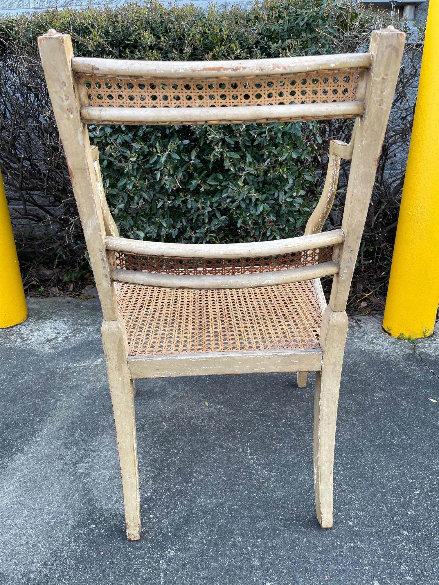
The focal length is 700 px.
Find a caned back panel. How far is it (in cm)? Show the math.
Location: (222, 90)
Edges: (81, 93), (357, 86)
Span in the image = sqrt((357 - 81)^2 + (93 - 86)^2) = 276 px
Real span ≈ 41.1 cm
Distance from the camera = focal length * real span / span in the image = 700 * 41.1 / 276 = 104.2 cm
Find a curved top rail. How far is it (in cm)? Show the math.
Location: (219, 66)
Edges: (74, 69), (371, 62)
Span in the image = sqrt((371 - 74)^2 + (69 - 62)^2) = 297 px
Real span ≈ 42.5 cm
Distance from the camera = focal length * real span / span in the image = 700 * 42.5 / 297 = 100.2 cm
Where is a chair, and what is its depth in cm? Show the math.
Location: (238, 276)
Edges: (136, 539), (228, 62)
Span in the image = sqrt((228 - 136)^2 + (539 - 62)^2) = 486 px
Real span ≈ 82.1 cm
Distance from the camera = focal length * real span / span in the image = 700 * 82.1 / 486 = 118.3 cm
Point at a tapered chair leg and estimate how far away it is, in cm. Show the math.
Location: (124, 420)
Edges: (113, 322), (136, 540)
Span in the image = sqrt((136 - 113)^2 + (540 - 322)^2) = 219 px
Real span ≈ 40.4 cm
Distance from the camera = focal length * real span / span in the image = 700 * 40.4 / 219 = 129.1 cm
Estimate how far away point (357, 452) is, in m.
1.612
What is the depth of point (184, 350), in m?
1.286
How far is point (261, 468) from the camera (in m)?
1.562
